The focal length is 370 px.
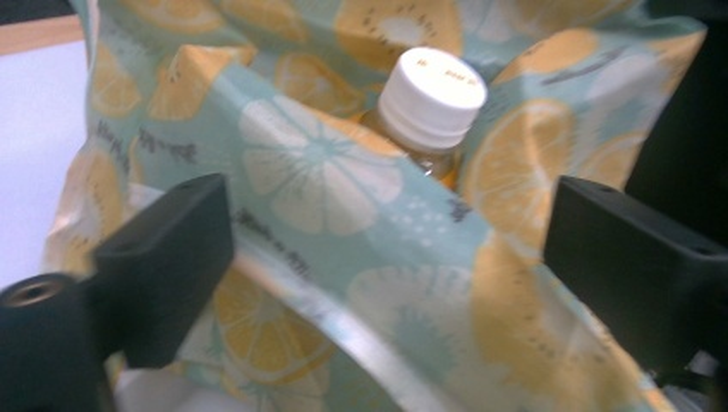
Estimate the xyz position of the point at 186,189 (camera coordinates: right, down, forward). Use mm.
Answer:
(-39, -4, 81)

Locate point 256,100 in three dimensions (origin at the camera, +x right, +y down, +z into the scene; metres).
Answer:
(-0.027, -0.026, 0.092)

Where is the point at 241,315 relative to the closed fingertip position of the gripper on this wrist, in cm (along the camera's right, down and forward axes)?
(-4.1, 3.7, 0.4)

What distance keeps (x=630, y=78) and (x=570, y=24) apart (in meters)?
0.03

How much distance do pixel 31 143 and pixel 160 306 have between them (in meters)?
0.26

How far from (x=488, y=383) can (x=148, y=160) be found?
10.9cm

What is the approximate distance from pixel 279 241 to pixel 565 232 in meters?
0.07

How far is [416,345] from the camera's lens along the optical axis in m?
0.09

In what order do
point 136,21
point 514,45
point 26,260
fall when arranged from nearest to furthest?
point 136,21 < point 514,45 < point 26,260

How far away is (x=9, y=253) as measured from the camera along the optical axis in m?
0.20

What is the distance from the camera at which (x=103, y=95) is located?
126mm

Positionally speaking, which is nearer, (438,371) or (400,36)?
(438,371)

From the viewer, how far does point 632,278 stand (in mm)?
69

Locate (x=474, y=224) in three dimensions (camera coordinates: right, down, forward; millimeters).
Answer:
(26, 4, 88)

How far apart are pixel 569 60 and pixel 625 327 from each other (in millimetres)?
96

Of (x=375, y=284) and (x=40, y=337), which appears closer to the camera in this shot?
(x=40, y=337)

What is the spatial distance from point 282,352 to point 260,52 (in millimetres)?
105

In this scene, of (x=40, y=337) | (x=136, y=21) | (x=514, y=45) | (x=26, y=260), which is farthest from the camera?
(x=26, y=260)

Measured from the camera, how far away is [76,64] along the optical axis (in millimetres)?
291

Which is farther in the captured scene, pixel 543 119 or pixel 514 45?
pixel 514 45

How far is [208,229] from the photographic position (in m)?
0.08

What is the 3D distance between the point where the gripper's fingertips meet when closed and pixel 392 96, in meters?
0.03

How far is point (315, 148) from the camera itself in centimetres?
8.9

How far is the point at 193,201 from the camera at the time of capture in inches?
2.94

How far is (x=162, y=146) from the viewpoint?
0.333 ft

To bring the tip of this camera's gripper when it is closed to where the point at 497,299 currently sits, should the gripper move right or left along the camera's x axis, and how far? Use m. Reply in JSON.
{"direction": "right", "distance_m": 0.027}

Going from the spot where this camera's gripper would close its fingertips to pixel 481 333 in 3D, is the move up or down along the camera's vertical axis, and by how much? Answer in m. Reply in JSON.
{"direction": "down", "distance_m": 0.036}
